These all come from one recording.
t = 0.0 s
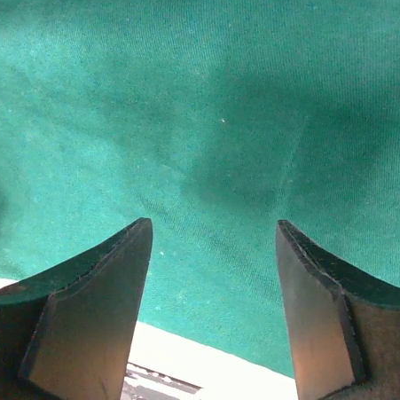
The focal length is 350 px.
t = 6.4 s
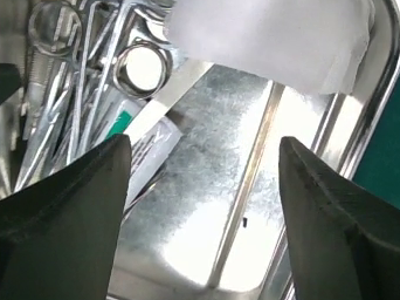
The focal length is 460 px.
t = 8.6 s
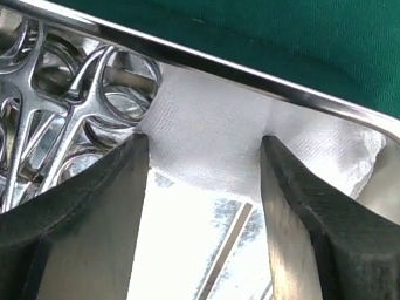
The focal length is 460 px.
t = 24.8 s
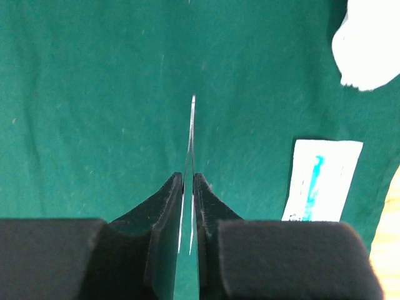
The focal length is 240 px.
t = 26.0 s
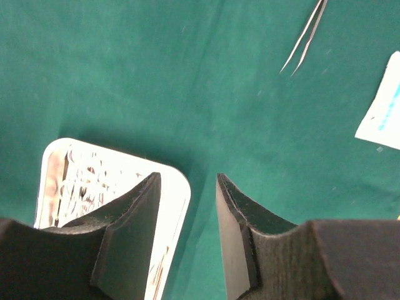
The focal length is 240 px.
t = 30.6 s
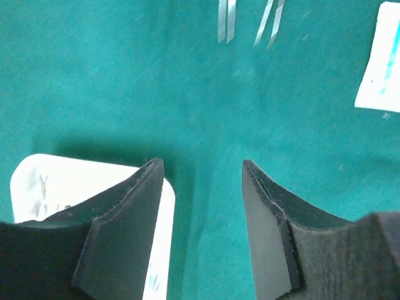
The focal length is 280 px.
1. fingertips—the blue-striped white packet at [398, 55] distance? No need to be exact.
roughly 23cm
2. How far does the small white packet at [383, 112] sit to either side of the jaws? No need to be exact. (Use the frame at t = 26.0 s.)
21cm right
